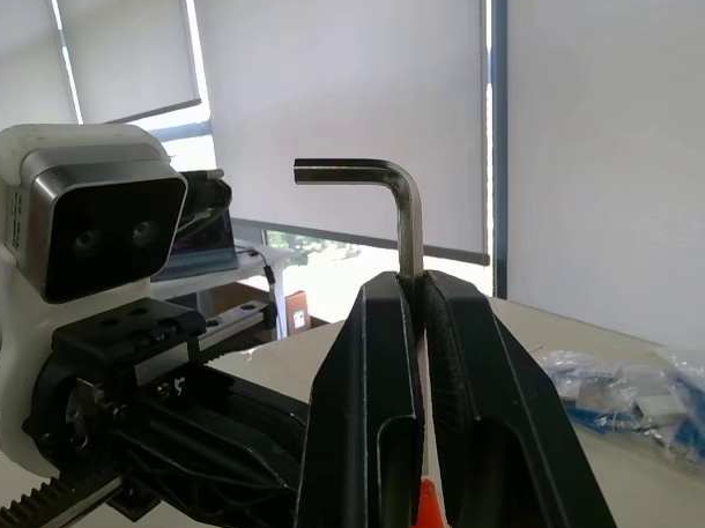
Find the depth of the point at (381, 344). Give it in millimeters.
69 mm

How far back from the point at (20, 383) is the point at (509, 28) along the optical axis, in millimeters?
714 mm

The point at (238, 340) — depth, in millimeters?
176 mm

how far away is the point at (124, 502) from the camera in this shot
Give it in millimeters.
130 mm

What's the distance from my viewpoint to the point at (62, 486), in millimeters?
125 mm

